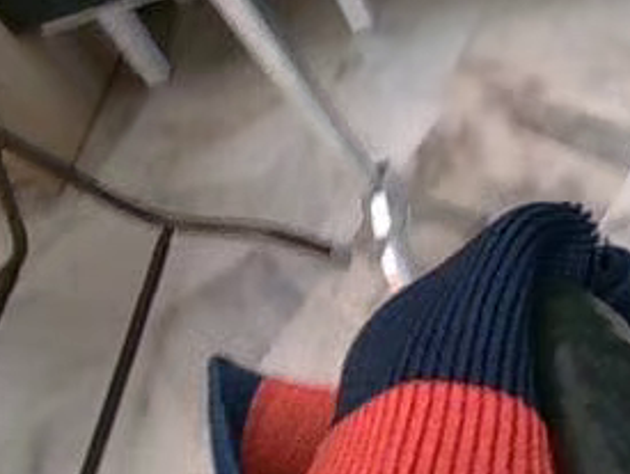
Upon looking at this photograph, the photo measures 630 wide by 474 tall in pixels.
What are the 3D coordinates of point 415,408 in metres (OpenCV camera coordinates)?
(0.007, 0.012, 0.064)

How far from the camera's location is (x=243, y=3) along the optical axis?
26.05 inches

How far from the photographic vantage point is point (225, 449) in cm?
7.7

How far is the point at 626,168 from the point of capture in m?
1.111

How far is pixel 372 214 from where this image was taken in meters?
0.796

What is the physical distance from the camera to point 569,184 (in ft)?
3.709

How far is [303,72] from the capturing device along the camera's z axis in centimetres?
72.2

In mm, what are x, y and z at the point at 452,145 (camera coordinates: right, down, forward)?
(188, -123, 1262)

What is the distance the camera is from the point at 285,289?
121.1 cm

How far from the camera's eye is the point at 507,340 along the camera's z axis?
2.72 inches

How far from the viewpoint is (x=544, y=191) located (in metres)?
1.142

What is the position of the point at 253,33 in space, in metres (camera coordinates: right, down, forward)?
(-0.043, -0.143, 0.670)
